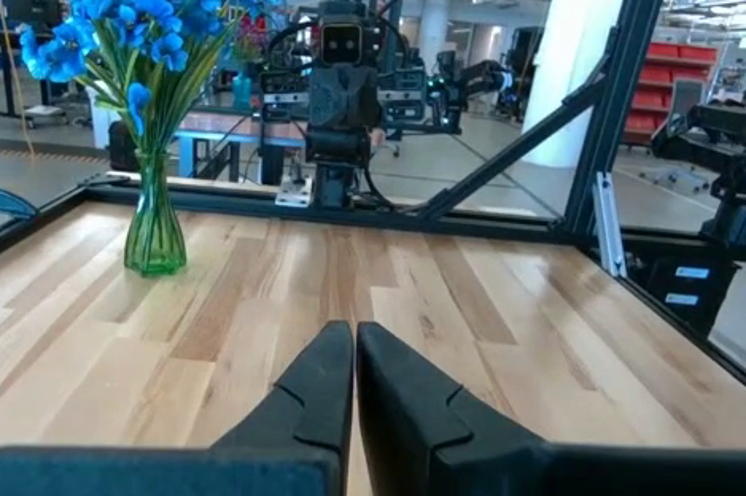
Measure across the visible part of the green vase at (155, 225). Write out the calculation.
Real size ≈ 13.0 cm
Endpoints: (155, 156), (155, 275)
Size in the image = 275 - 156 = 119 px
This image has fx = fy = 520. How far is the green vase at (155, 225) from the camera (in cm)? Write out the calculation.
Depth = focal length · real size / size in the image = 520 · 13.0 / 119 = 56.8 cm
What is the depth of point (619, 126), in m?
0.708
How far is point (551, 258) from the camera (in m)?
0.712
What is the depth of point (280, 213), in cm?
77.9
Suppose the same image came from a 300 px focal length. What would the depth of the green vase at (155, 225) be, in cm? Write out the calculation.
Depth = focal length · real size / size in the image = 300 · 13.0 / 119 = 32.8 cm
